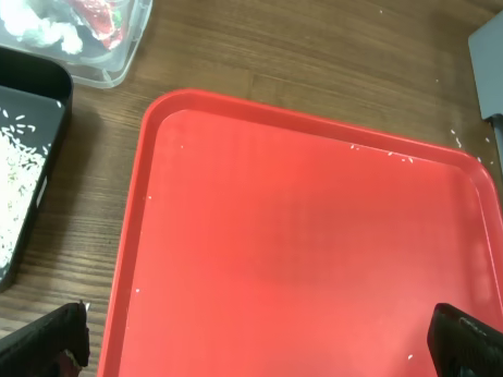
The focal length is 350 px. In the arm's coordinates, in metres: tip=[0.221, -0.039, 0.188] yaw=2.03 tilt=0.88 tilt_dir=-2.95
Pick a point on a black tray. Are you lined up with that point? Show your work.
Black tray: at (16, 81)
Where the gripper would land if lowered vertically: (180, 331)
Gap right in the image ≈ -0.150 m
Gap up in the image ≈ 0.188 m
Image right, in the arm's axes = (cos(yaw), sin(yaw)) = (cos(2.03), sin(2.03)) = (-0.443, 0.896)
Image up, in the arm's axes = (-sin(yaw), cos(yaw)) = (-0.896, -0.443)
Move = gap right × image right + gap up × image up = -0.150 × (-0.443, 0.896) + 0.188 × (-0.896, -0.443) = (-0.102, -0.218) m
Goal = tip + move = (0.221, -0.039) + (-0.102, -0.218) = (0.119, -0.257) m
Distance to move = √((-0.102)² + (-0.218)²) = 0.241 m
Lined up (within 0.02 m)? 0.241 ≥ 0.02, so no
